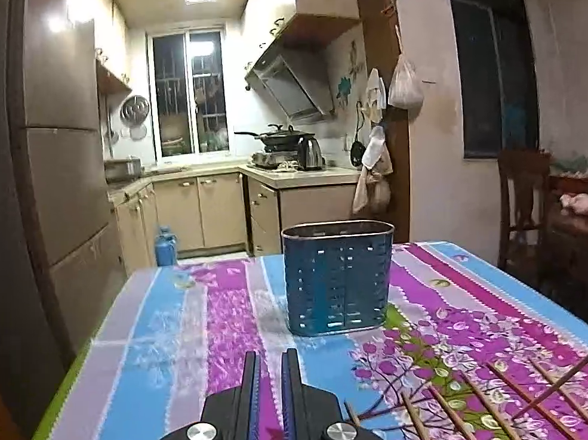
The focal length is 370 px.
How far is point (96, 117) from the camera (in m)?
1.185
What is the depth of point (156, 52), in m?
3.189
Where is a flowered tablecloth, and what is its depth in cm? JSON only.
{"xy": [162, 372], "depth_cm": 45.1}
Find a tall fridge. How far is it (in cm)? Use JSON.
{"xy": [55, 145], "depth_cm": 85.2}
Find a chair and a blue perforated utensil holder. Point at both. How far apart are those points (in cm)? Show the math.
Chair: at (522, 204), depth ~ 177.6 cm
Blue perforated utensil holder: at (336, 276), depth ~ 48.7 cm
Difference across the image ~ 145.9 cm
Depth difference = 177.6 - 48.7 = 128.9 cm
Distance = sqrt(difference across the image**2 + depth difference**2) = sqrt(145.9**2 + 128.9**2) = 194.7 cm
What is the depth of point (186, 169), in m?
3.282
